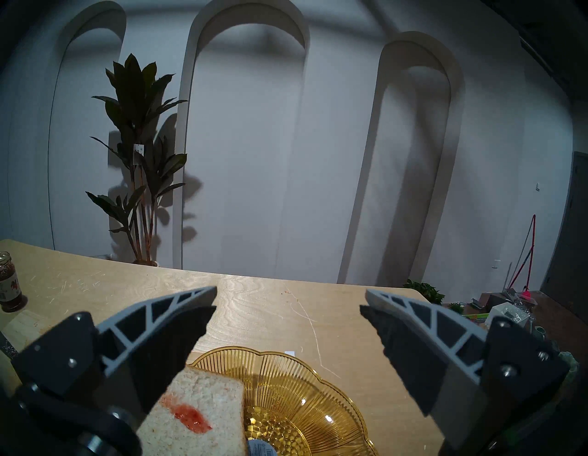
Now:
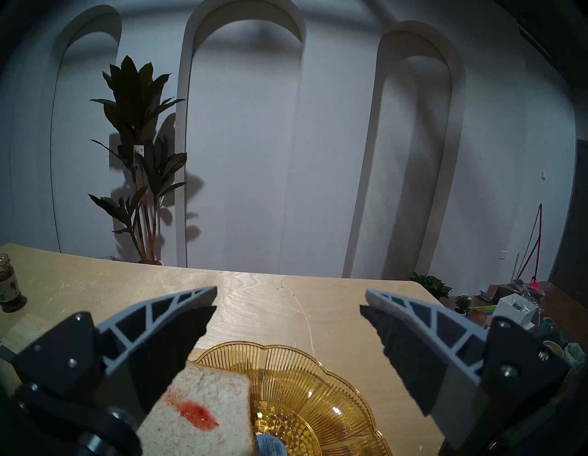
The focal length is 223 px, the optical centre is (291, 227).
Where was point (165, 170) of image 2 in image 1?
[164, 170]
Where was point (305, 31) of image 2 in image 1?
[308, 38]
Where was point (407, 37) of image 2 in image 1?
[409, 47]
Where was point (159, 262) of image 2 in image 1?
[154, 263]
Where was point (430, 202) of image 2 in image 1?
[425, 211]
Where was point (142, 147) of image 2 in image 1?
[142, 146]
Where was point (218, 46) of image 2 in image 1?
[222, 48]
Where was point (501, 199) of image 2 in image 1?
[495, 209]
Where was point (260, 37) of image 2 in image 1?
[264, 41]
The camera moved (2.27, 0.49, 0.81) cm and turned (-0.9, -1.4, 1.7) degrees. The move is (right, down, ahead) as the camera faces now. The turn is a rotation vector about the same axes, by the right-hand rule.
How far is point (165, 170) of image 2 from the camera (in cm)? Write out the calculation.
Match in image 1: (164, 170)
Lens distortion: too large to triangulate
Depth by eye ≈ 140.8 cm
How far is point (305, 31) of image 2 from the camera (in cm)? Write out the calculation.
Match in image 1: (308, 38)
Lens distortion: too large to triangulate
Depth by eye ≈ 132.3 cm
